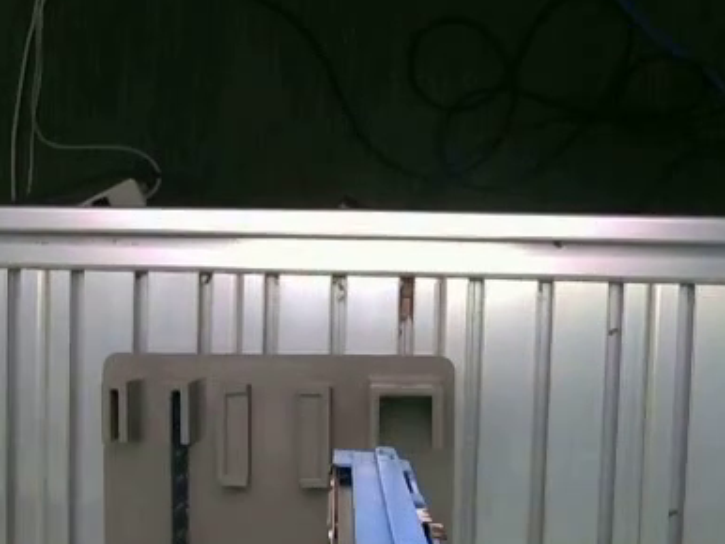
**Point (x=643, y=211) and point (x=44, y=302): which one is nearer to the camera?**
It looks like point (x=44, y=302) is nearer.

**Is point (x=211, y=361) farther from the camera than point (x=506, y=30), or is it the other way around?**
Point (x=506, y=30).

**What's the range from the camera to point (x=96, y=89) in meters?**
The depth is 1.32 m.

**Distance, point (x=603, y=188) to point (x=44, y=302) in meters?**
Around 1.02 m, point to point.

**Point (x=96, y=89) from point (x=211, y=361), distance in meters?**
Approximately 1.04 m.

**How far back from the lens is point (x=603, y=188) in meters?**
I'd estimate 1.26 m.

**In three-dimensional space, how far apart are point (x=643, y=211) and point (x=141, y=541) in meters?**
Around 1.06 m, point to point.

